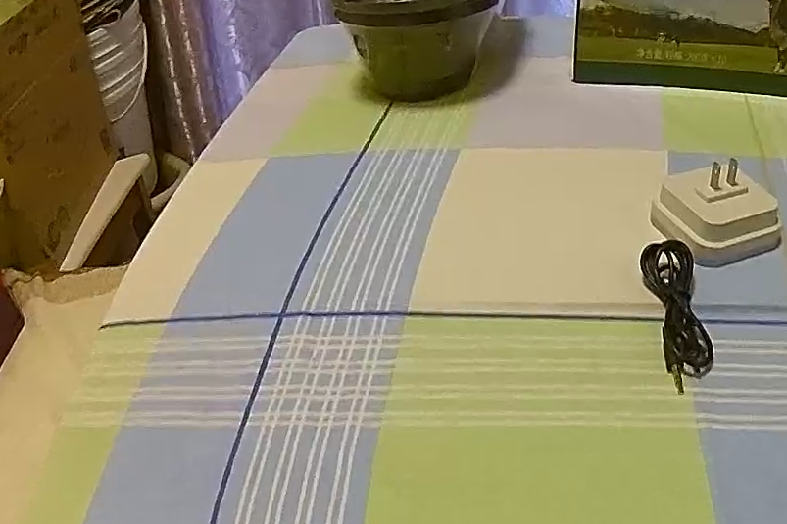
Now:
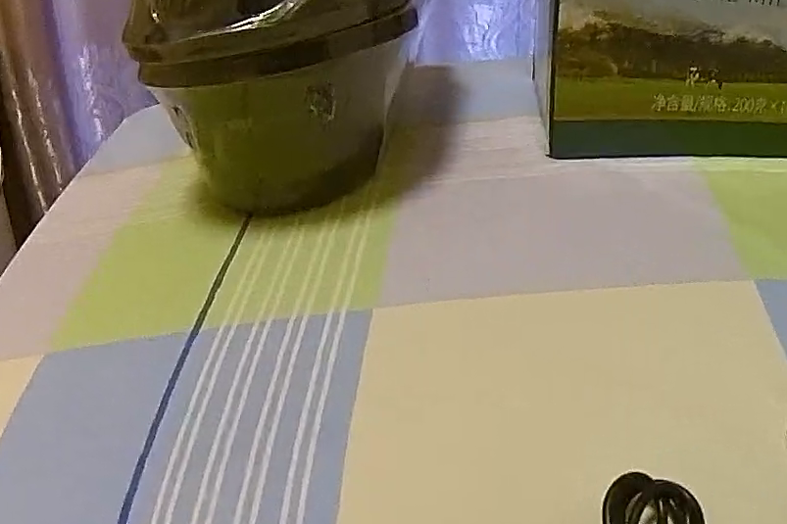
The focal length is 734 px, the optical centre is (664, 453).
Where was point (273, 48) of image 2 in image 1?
[419, 11]
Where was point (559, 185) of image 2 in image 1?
[576, 98]
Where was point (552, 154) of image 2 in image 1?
[575, 80]
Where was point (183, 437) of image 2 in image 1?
[357, 194]
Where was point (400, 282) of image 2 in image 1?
[477, 138]
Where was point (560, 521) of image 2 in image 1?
[532, 234]
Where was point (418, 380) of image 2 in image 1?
[479, 179]
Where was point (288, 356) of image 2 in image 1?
[415, 165]
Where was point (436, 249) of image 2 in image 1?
[499, 124]
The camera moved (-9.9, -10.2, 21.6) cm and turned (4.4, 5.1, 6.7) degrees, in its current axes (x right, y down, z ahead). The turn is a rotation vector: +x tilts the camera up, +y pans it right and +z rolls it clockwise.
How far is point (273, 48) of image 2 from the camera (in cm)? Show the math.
Same point in image 1: (419, 11)
Lens distortion: too large to triangulate
Estimated depth ≈ 21.1 cm
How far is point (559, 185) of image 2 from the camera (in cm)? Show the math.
Same point in image 1: (576, 98)
Lens distortion: too large to triangulate
Estimated depth ≈ 31.5 cm
